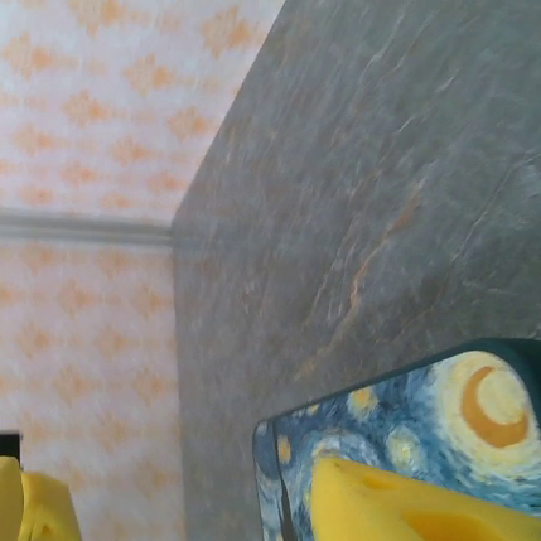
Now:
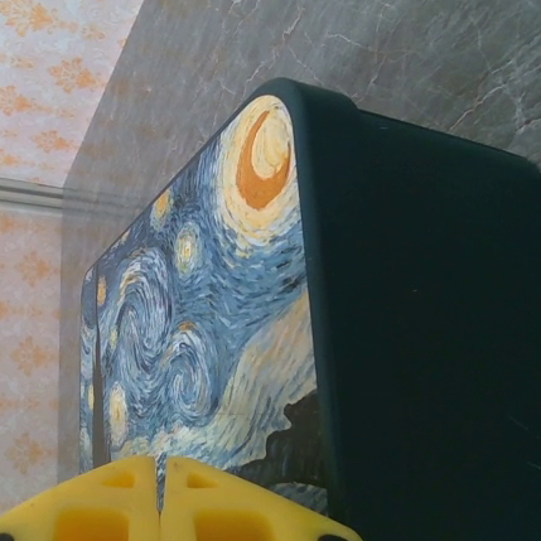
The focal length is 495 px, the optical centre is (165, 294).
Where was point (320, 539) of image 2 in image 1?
on the gripper
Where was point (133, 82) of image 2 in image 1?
[251, 129]
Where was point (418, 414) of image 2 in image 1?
out of view
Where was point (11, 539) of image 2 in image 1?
on the gripper
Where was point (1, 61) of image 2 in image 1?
[122, 118]
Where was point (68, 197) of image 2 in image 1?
[179, 233]
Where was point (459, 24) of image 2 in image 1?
out of view
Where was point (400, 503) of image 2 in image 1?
moved
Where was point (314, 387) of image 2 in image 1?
out of view
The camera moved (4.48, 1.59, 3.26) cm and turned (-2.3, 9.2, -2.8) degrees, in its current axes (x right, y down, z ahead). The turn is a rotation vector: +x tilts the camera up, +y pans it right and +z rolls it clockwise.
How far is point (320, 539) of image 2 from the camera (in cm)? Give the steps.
Same point in image 1: it moves with the camera, so can't triangulate
Depth ≈ 6.3 cm
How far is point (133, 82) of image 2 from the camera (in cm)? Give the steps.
Same point in image 1: (251, 129)
Lens distortion: small
With the camera's turn undone = (251, 129) rotated by (2.3, -9.2, 2.8) degrees = (180, 112)
Disparity in x = 180 - 133 = 47 px
Pixels from centre = 180 - 165 = 15 px
Depth = (focal length * move right - pixels from centre * move ahead) / disparity = (495 * 4.48 - 15 * 3.26) / 47 = (2217.6 - 48.9) / 47 = 2168.7 / 47 = 46.1 cm
